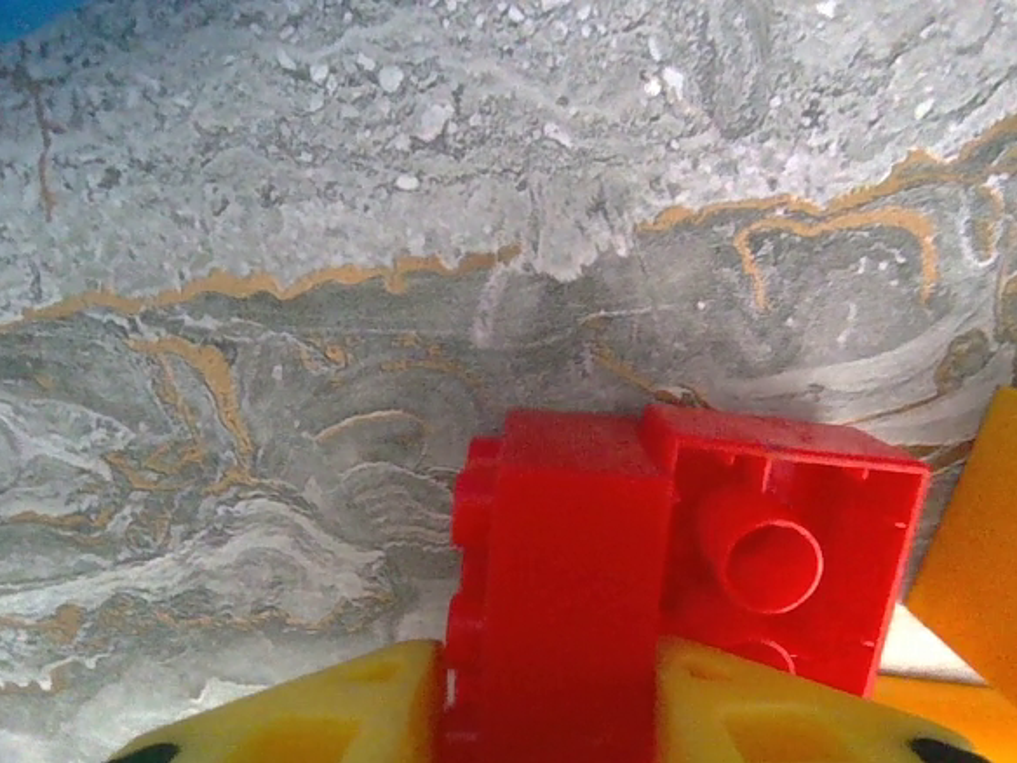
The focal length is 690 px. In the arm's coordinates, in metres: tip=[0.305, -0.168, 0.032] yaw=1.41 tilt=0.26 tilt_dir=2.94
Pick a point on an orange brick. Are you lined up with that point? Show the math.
Orange brick: pixel (1007, 558)
Spot straight below the gripper: (537, 676)
Gap right in the picture: about 0.064 m
Gap up in the picture: about 0.016 m
Picture right, in the arm's axes = (cos(yaw), sin(yaw)) = (cos(1.41), sin(1.41)) = (0.160, 0.987)
Picture up, in the arm's axes = (-sin(yaw), cos(yaw)) = (-0.987, 0.160)
Move = gap right * picture right + gap up * picture up = 0.064 * (0.160, 0.987) + 0.016 * (-0.987, 0.160) = (-0.006, 0.066) m
Target = tip + move = (0.305, -0.168) + (-0.006, 0.066) = (0.299, -0.102) m
Length of the move = sqrt((-0.006)^2 + 0.066^2) = 0.066 m
Lined up (within 0.02 m)? 0.066 >= 0.02, so no
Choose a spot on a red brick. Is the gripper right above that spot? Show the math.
Red brick: pixel (563, 594)
Spot straight below the gripper: (537, 676)
Gap right in the picture: about 0.002 m
Gap up in the picture: about 0.019 m
Picture right, in the arm's axes = (cos(yaw), sin(yaw)) = (cos(1.41), sin(1.41)) = (0.160, 0.987)
Picture up, in the arm's axes = (-sin(yaw), cos(yaw)) = (-0.987, 0.160)
Move = gap right * picture right + gap up * picture up = 0.002 * (0.160, 0.987) + 0.019 * (-0.987, 0.160) = (-0.018, 0.005) m
Target = tip + move = (0.305, -0.168) + (-0.018, 0.005) = (0.287, -0.163) m
Length of the move = sqrt((-0.018)^2 + 0.005^2) = 0.019 m
Lined up (within 0.02 m)? 0.019 < 0.02, so yes
